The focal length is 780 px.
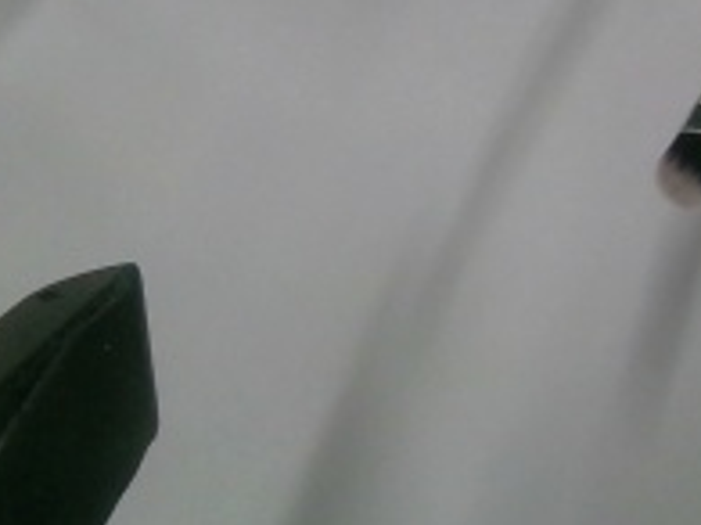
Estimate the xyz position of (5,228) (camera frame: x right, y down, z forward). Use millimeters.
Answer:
(-81, -8, 193)

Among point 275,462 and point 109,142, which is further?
point 109,142

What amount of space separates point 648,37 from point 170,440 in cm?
16.4

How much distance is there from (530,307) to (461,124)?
0.173 feet

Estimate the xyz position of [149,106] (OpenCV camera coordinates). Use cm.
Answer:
(-5.1, -4.0, 20.5)

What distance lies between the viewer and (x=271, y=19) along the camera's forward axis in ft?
0.707

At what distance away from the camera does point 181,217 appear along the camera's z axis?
0.193 m

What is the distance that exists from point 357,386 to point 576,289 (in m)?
0.057

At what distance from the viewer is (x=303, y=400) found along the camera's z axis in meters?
0.176

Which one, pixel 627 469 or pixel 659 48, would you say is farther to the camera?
pixel 659 48

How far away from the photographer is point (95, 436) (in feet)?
0.268

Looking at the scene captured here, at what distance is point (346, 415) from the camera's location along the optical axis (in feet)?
0.572

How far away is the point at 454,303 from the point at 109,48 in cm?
11.4

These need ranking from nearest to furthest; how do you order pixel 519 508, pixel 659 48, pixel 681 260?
pixel 519 508, pixel 681 260, pixel 659 48

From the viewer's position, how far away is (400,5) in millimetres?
217

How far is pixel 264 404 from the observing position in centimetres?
17.6

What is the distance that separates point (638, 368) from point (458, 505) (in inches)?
2.07

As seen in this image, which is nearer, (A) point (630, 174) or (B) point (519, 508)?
(B) point (519, 508)

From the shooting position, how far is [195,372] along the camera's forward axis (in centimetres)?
17.9

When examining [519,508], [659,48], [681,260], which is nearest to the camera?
[519,508]

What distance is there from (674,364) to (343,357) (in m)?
0.077

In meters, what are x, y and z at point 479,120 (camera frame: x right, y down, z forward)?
(0.034, -0.037, 0.203)

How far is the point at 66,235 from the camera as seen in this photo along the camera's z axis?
19.2cm
